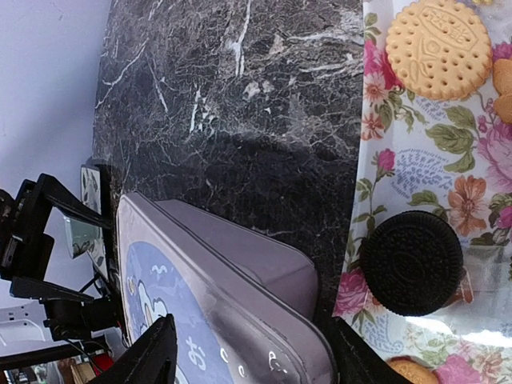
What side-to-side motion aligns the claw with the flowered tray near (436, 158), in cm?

8.0 cm right

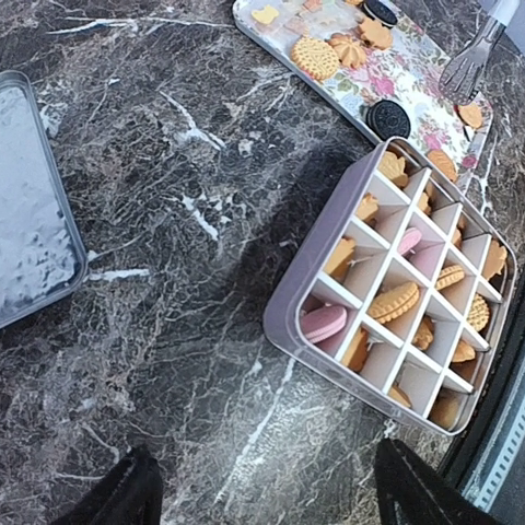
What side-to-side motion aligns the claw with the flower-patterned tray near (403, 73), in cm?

15.4 cm right

